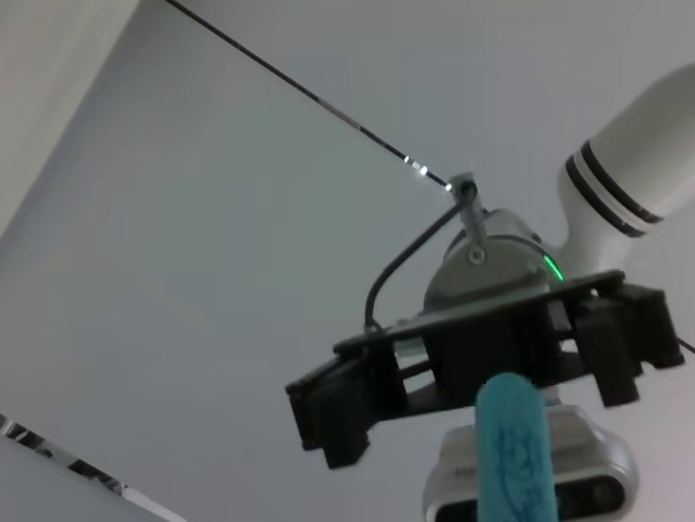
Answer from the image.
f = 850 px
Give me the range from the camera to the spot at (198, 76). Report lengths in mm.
Depth: 741 millimeters.
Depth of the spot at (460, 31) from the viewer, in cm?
Estimated at 74.0 centimeters.
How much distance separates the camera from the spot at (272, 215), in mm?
Close to 769 millimeters.
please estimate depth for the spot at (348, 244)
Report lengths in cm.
The camera is 77.9 centimeters from the spot at (348, 244).
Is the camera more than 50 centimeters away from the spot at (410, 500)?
yep
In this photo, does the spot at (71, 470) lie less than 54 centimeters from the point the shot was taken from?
nope
